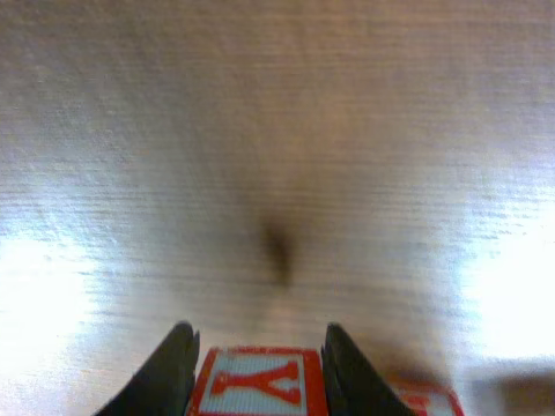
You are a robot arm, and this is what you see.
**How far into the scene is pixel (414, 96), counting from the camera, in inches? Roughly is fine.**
3 inches.

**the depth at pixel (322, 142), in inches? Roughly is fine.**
4 inches.

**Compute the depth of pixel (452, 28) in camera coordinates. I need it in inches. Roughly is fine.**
3 inches.

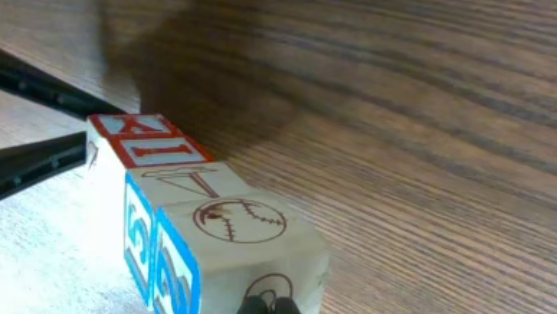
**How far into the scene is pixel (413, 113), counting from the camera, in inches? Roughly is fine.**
6 inches.

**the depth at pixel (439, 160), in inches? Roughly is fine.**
6 inches.

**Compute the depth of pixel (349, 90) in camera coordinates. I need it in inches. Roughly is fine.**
6 inches.

